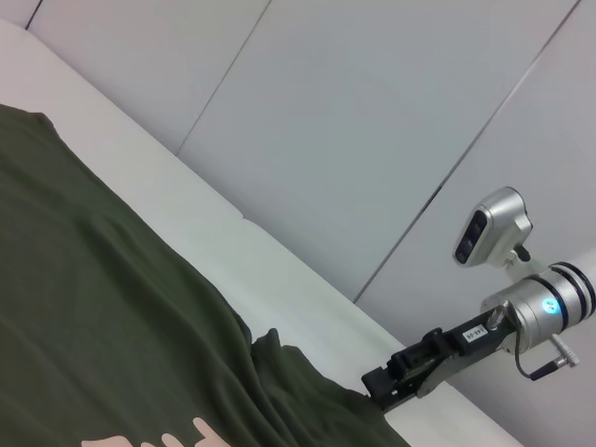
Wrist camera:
Point <116, 201> and point <407, 370> differ in depth, and the closer of them is point <407, 370>.
The direct distance between point <132, 106> and point <57, 39> works out to 0.19m.
The distance between the lens and point <347, 330> is 0.76m.
